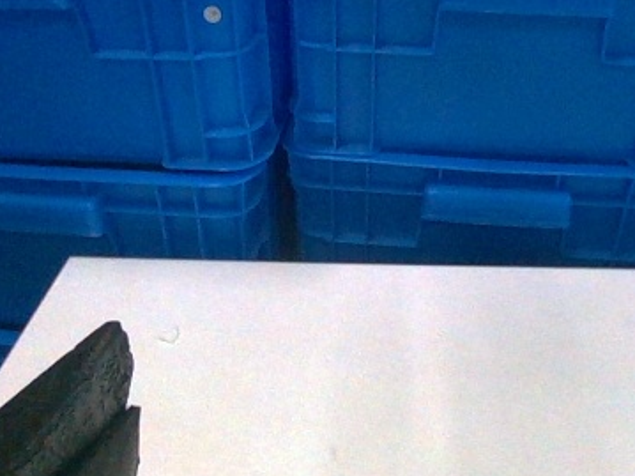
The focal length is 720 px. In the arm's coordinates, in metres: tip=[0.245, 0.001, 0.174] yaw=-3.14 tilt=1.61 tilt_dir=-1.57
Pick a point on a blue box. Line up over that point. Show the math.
Blue box: at (517, 41)
Where the gripper would land: below the image
Gap right in the image ≈ 0.091 m
Gap up in the image ≈ 0.363 m
Image right, in the arm's axes = (cos(yaw), sin(yaw)) = (cos(-3.14), sin(-3.14)) = (-1.000, -0.002)
Image up, in the arm's axes = (-sin(yaw), cos(yaw)) = (0.002, -1.000)
Move = gap right × image right + gap up × image up = 0.091 × (-1.000, -0.002) + 0.363 × (0.002, -1.000) = (-0.090, -0.363) m
Target = tip + move = (0.245, 0.001) + (-0.090, -0.363) = (0.155, -0.362) m
Length of the move = √((-0.090)² + (-0.363)²) = 0.374 m
Lined up before moving (within 0.02 m)? 0.374 ≥ 0.02, so no
